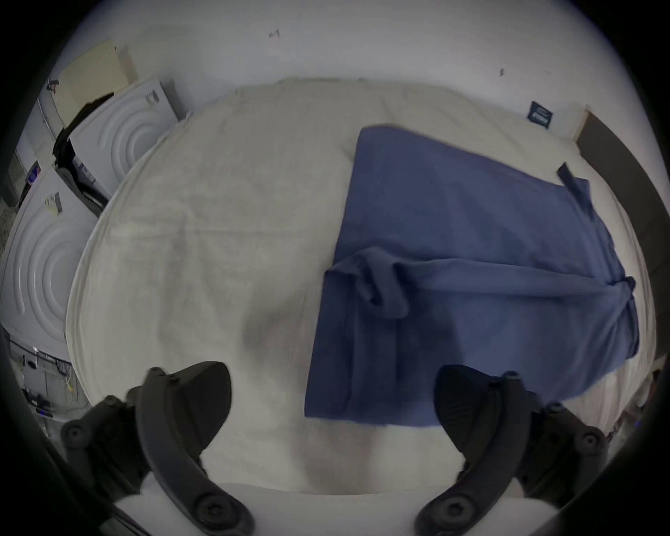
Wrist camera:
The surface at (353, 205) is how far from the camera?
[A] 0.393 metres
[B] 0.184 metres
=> B
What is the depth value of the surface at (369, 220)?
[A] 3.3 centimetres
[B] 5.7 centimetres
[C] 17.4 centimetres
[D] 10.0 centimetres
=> C
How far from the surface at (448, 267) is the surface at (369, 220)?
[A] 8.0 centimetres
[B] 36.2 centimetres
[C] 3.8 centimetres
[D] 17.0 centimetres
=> A
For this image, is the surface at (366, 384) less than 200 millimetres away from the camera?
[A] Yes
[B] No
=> A
